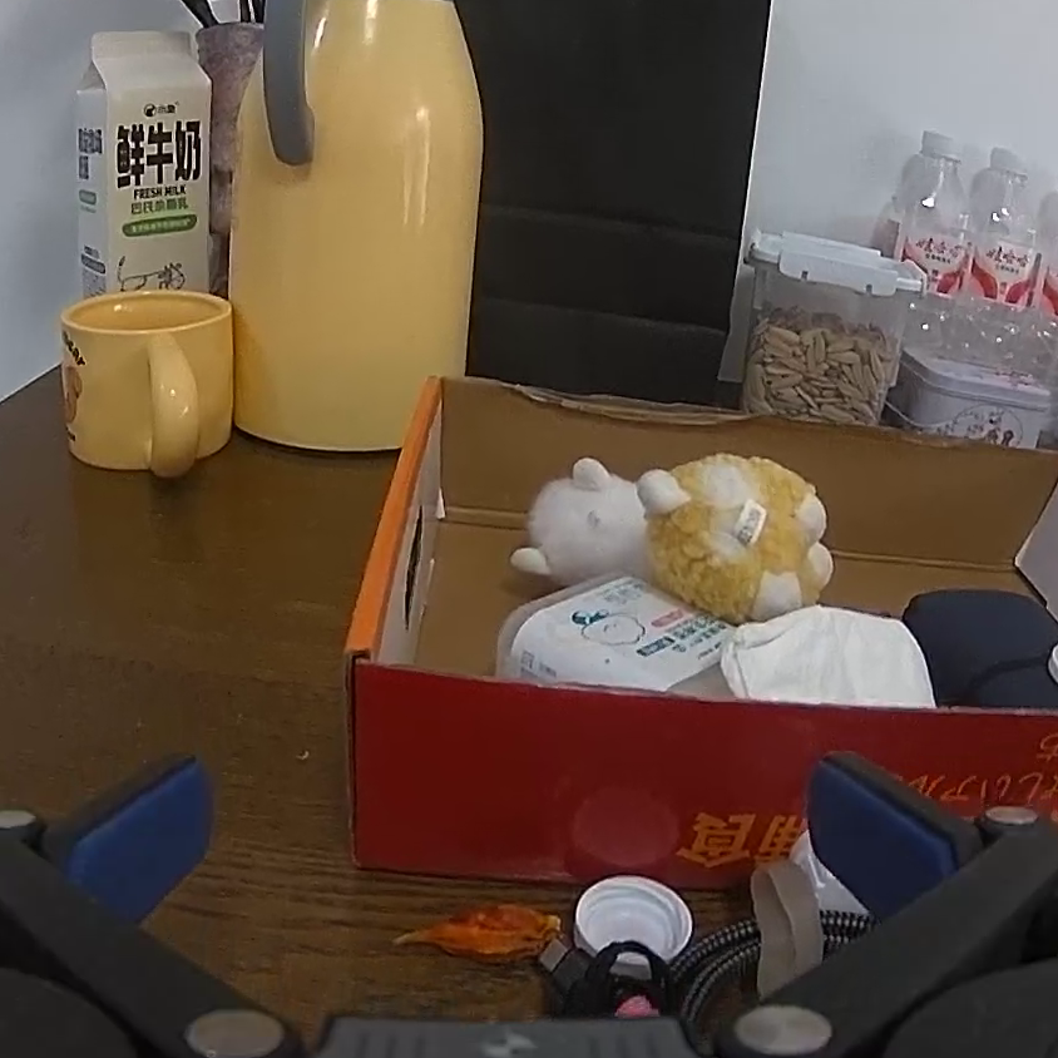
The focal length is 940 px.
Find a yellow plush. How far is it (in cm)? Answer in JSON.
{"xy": [730, 527], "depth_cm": 28.2}
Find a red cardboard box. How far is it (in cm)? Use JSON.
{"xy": [471, 776], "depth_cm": 22.5}
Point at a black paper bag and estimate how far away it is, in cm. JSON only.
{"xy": [618, 47], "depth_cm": 54.0}
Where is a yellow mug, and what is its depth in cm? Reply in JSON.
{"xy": [144, 362], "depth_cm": 43.2}
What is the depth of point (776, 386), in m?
0.61
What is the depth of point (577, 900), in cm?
24.2
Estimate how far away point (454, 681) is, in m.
0.21
